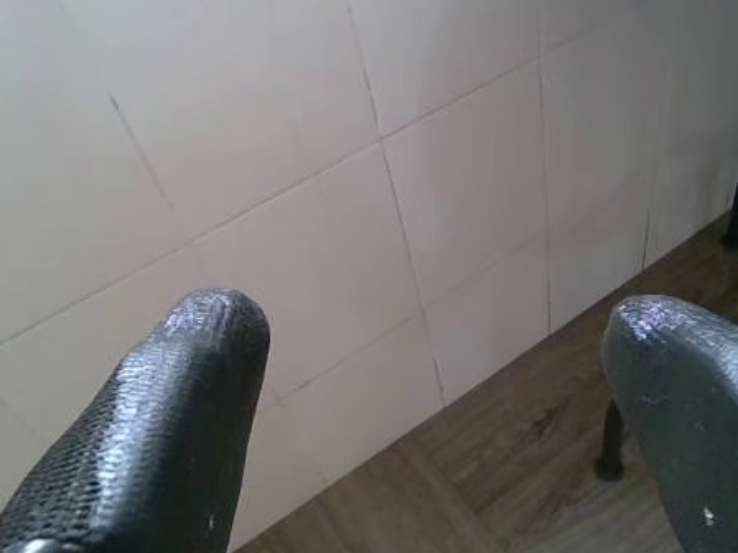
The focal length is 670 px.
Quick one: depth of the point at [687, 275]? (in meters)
0.992 meters
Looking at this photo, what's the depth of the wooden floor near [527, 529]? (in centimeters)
79.6 centimeters
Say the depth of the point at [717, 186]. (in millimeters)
993 millimeters
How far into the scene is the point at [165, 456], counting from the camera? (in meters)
0.065 meters
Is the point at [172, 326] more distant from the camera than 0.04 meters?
yes
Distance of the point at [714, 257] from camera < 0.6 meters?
no
